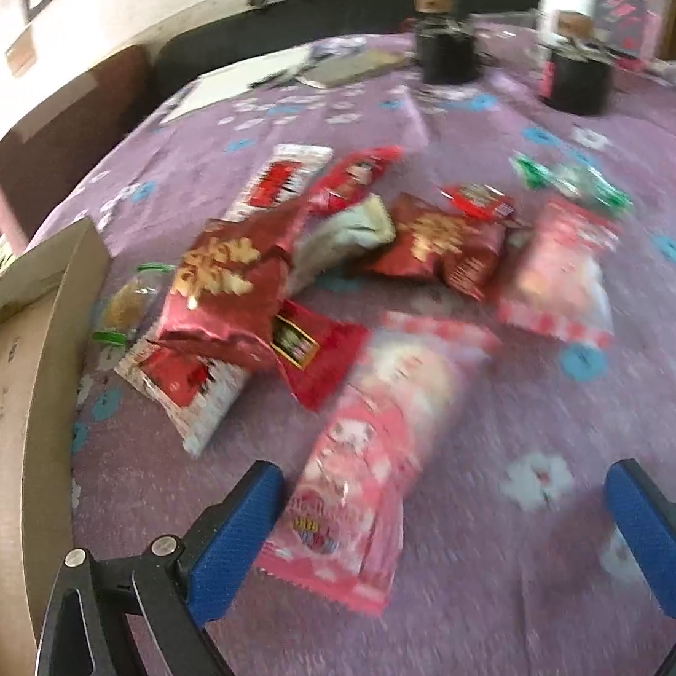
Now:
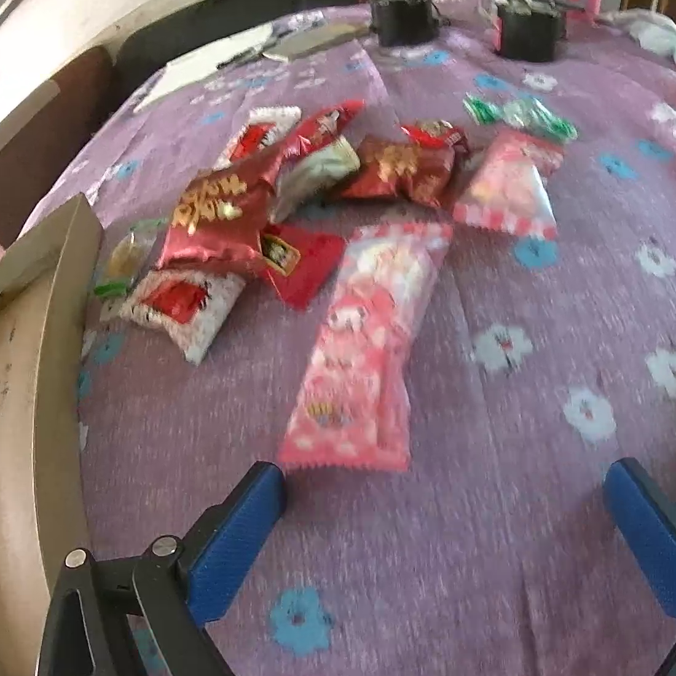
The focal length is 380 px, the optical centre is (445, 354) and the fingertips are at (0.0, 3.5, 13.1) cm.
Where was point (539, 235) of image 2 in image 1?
[592, 343]
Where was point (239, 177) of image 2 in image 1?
[251, 242]
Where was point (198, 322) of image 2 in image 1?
[198, 409]
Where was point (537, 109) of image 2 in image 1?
[592, 177]
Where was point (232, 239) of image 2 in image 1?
[238, 321]
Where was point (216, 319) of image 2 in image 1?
[218, 409]
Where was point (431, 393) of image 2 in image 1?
[456, 528]
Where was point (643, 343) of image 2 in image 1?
out of view
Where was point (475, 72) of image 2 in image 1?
[523, 123]
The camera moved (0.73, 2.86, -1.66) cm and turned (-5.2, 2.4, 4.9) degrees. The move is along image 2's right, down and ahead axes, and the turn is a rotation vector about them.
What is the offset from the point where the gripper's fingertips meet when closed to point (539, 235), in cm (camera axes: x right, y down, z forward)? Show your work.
Same point in image 1: (592, 343)
Lens distortion: too large to triangulate
Estimated depth ~ 14.6 cm
Right of the camera ~ 3.9 cm
Down from the camera ~ -4.8 cm
Offset = (right, down, depth) - fingertips = (3.9, -4.8, 14.6) - (0.0, 3.5, 13.1) = (3.9, -8.3, 1.5) cm
Would the fingertips close on that exact spot? no
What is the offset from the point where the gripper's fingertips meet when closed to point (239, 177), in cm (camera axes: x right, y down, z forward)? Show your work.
Same point in image 1: (251, 242)
Lens distortion: too large to triangulate
Estimated depth ~ 12.9 cm
Right of the camera ~ -8.5 cm
Down from the camera ~ -7.3 cm
Offset = (right, down, depth) - fingertips = (-8.5, -7.3, 12.9) - (0.0, 3.5, 13.1) = (-8.5, -10.8, -0.2) cm
Would the fingertips close on that exact spot? no
